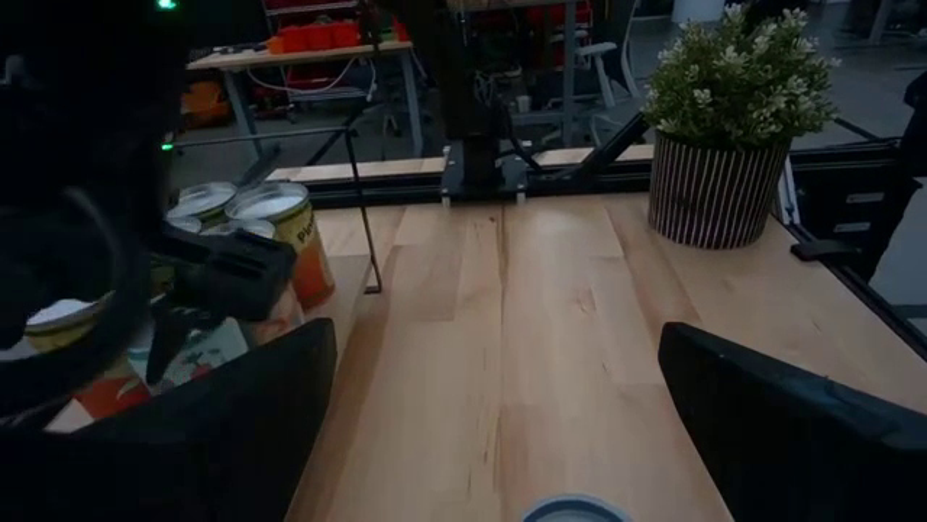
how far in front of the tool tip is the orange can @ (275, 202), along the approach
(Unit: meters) 0.274 meters.
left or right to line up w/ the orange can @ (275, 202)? Left.
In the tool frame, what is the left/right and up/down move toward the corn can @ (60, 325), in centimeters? Left: 24.9 centimeters, down: 7.1 centimeters.
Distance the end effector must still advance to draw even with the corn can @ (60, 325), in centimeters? 14.6 centimeters.
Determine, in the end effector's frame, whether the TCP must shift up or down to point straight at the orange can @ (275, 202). Down.
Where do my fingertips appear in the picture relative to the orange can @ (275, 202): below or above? Below.
